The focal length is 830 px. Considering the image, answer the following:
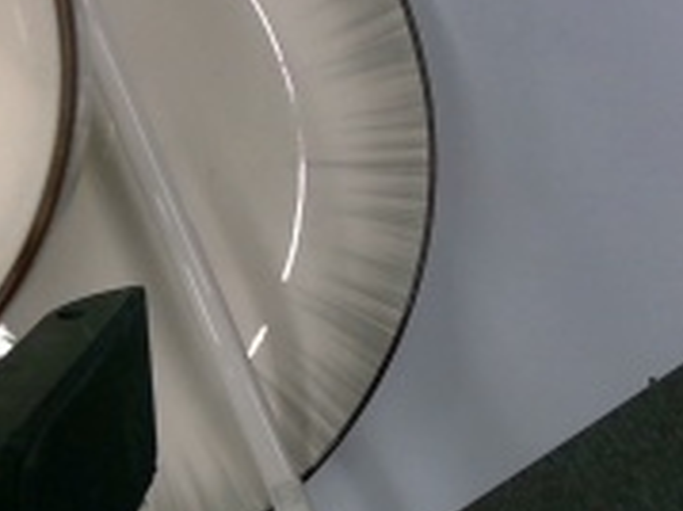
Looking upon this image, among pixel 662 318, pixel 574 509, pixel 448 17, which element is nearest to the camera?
pixel 448 17

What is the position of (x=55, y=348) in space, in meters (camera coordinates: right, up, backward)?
(-0.029, -0.010, -0.085)

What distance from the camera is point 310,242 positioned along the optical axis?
181 mm

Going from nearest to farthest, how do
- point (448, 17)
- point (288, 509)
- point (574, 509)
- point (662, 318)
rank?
point (288, 509), point (448, 17), point (662, 318), point (574, 509)

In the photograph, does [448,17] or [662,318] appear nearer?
[448,17]

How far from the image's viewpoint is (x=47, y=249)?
0.177 meters

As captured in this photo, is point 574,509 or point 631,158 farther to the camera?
point 574,509

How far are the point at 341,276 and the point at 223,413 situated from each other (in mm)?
40

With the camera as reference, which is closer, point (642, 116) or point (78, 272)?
point (78, 272)

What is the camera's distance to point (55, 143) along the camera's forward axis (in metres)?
0.112

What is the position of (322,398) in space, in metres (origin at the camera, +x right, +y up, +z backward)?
(-0.004, -0.031, -0.175)

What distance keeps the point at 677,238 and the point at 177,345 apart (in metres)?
0.127

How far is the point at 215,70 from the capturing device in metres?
0.176

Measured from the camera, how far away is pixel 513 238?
7.92 inches

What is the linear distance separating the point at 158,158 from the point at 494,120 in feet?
0.256

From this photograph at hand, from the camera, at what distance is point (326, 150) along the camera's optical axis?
0.588ft

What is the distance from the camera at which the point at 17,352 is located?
8.3 centimetres

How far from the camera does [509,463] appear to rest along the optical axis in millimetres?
210

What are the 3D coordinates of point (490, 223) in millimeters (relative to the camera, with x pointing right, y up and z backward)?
(36, 8, -200)

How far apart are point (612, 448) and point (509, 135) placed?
2.653 ft

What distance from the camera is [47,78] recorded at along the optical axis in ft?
0.498

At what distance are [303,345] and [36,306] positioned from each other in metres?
0.058
